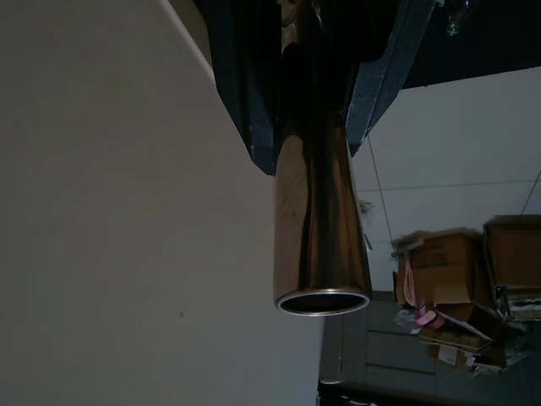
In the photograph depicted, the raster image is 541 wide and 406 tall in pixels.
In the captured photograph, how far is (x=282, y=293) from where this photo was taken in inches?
2.74

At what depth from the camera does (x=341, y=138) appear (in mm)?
71

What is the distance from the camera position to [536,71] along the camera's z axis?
872 millimetres

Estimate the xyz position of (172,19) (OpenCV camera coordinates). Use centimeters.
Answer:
(-24.3, -46.5, 81.3)

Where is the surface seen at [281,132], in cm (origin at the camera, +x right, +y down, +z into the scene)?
(0.2, -1.7, 7.4)

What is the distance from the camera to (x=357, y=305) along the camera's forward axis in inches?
2.90

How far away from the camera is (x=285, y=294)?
0.07 meters

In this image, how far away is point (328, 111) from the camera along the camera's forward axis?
0.07 meters

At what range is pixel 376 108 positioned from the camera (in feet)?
0.24

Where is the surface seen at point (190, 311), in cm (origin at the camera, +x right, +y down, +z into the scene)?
(-19.6, 25.4, 81.3)

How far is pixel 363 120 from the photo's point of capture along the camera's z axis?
0.07m

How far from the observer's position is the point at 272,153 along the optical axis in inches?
3.16
